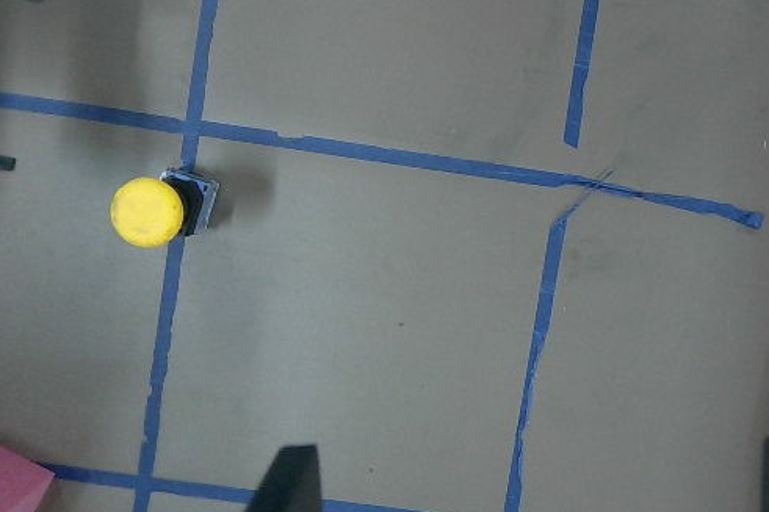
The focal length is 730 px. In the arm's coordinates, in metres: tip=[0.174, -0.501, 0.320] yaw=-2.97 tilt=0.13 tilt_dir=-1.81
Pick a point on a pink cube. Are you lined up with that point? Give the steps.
Pink cube: pixel (14, 483)
Spot straight below the gripper: (481, 290)
Error right in the picture ≈ -0.292 m
Error up in the picture ≈ -0.110 m
Picture right, in the arm's axes = (cos(yaw), sin(yaw)) = (cos(-2.97), sin(-2.97)) = (-0.985, -0.171)
Picture up, in the arm's axes = (-sin(yaw), cos(yaw)) = (0.171, -0.985)
Move = error right × picture right + error up × picture up = -0.292 × (-0.985, -0.171) + (-0.110) × (0.171, -0.985) = (0.269, 0.158) m
Goal = tip + move = (0.174, -0.501) + (0.269, 0.158) = (0.443, -0.343) m
Length of the move = √(0.269² + 0.158²) = 0.312 m
Lined up (within 0.02 m)? 0.312 ≥ 0.02, so no
